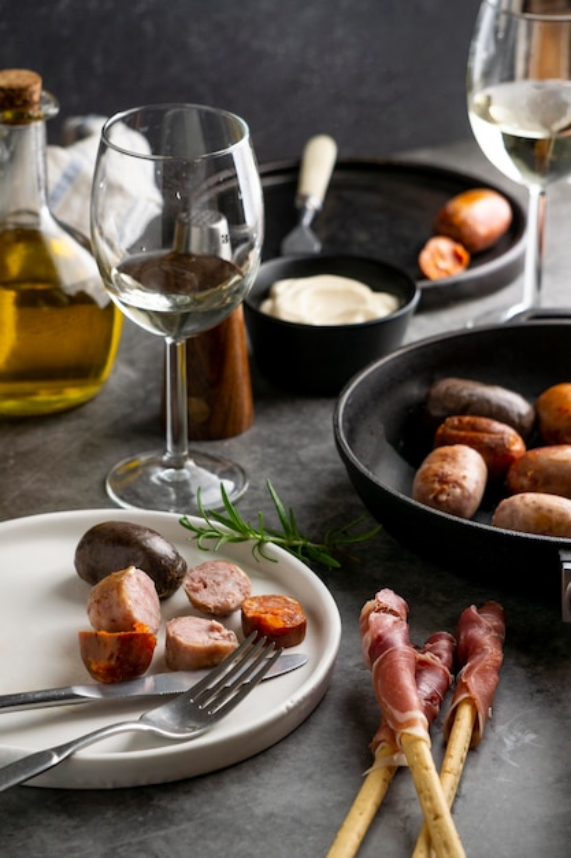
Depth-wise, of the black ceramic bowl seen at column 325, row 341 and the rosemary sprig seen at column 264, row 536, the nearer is the rosemary sprig.
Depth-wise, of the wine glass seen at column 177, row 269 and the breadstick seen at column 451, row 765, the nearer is the breadstick.
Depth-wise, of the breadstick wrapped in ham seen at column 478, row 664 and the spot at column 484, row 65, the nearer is the breadstick wrapped in ham seen at column 478, row 664.
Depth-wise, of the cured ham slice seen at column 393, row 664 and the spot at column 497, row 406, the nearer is the cured ham slice seen at column 393, row 664.
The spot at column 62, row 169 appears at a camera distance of 120cm.
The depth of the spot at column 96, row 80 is 138cm.
